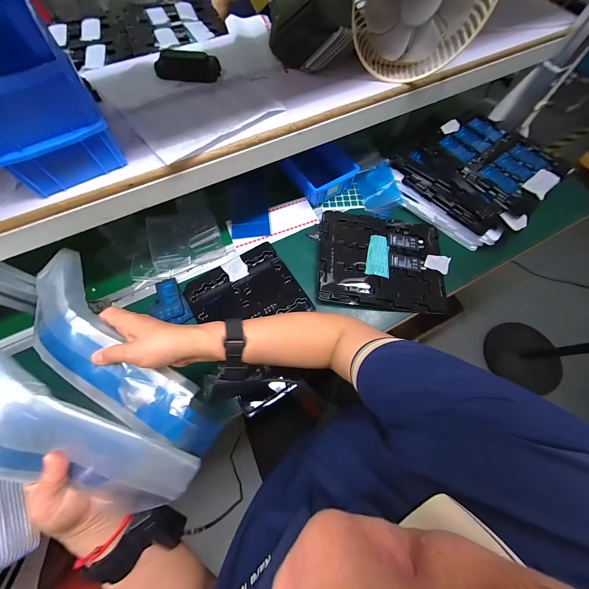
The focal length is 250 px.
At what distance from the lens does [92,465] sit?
26.0 centimetres

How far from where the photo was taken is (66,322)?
29.6cm

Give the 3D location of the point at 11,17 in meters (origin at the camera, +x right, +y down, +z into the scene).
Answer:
(-0.351, -0.344, 0.310)

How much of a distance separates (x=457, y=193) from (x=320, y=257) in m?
0.341

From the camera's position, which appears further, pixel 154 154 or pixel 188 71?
pixel 188 71

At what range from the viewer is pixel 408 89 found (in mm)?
452

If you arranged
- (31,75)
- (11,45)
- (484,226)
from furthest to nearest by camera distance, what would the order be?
(484,226) > (11,45) > (31,75)

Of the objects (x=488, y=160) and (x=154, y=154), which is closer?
(x=154, y=154)

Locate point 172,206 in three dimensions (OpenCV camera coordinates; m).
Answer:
(-0.272, -0.196, 0.559)

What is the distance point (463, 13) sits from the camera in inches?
14.54

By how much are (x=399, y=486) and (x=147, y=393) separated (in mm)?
277

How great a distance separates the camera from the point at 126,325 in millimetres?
294

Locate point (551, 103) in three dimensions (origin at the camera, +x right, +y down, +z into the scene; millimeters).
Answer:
(1790, -1326, 1738)

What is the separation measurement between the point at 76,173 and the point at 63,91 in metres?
0.101

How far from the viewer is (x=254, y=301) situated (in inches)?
20.43

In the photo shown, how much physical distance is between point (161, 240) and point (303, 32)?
0.470m

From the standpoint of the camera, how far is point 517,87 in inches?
24.07

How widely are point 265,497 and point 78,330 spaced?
11.98 inches

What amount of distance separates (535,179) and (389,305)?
443mm

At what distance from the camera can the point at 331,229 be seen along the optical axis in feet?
1.835

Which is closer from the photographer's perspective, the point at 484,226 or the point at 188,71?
the point at 188,71

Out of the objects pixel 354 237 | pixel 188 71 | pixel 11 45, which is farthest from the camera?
pixel 354 237

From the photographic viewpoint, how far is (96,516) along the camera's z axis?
27.7 centimetres
